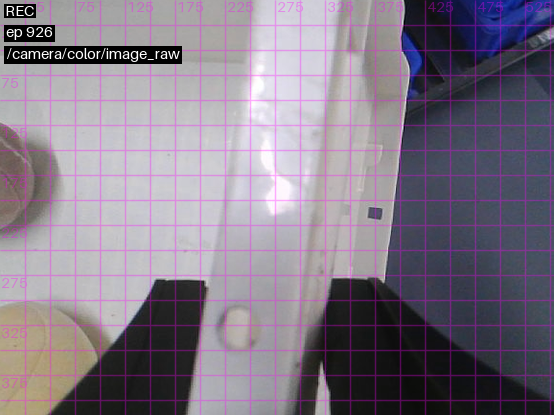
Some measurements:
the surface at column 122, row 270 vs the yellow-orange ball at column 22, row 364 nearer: the yellow-orange ball at column 22, row 364
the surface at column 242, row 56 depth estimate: 31.1 centimeters
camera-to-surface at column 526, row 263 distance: 108.2 centimeters
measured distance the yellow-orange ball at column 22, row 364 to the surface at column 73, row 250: 9.1 centimeters
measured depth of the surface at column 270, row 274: 7.3 centimeters
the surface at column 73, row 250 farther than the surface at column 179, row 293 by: 24.6 centimeters
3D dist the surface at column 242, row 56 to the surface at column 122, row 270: 17.1 centimeters
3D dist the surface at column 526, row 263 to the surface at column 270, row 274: 115.9 centimeters
